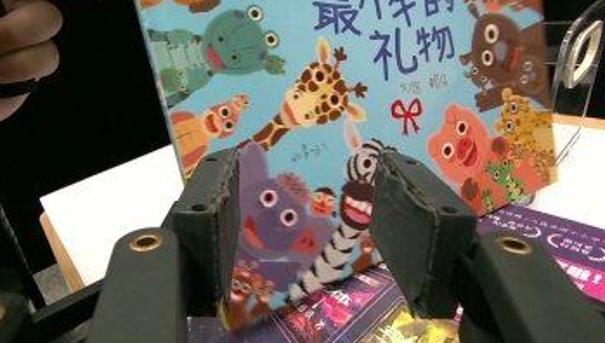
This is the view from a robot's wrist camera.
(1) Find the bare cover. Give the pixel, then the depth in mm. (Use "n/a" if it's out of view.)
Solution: n/a
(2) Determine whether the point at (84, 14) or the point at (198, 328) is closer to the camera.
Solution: the point at (198, 328)
